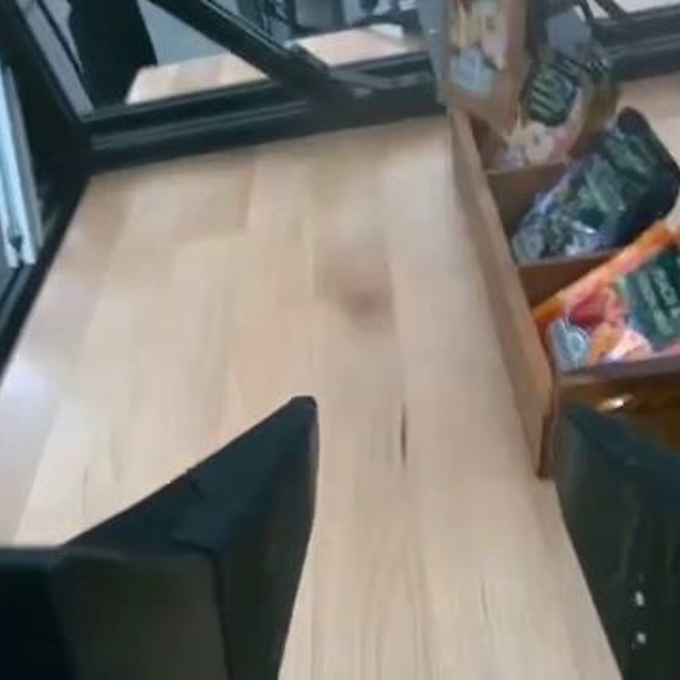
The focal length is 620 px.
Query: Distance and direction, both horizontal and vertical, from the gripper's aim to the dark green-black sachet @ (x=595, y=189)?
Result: right: 9.3 centimeters and up: 1.9 centimeters
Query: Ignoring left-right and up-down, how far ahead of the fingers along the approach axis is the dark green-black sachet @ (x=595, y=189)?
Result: around 20.9 centimeters
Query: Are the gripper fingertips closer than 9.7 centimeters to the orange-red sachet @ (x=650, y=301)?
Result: no
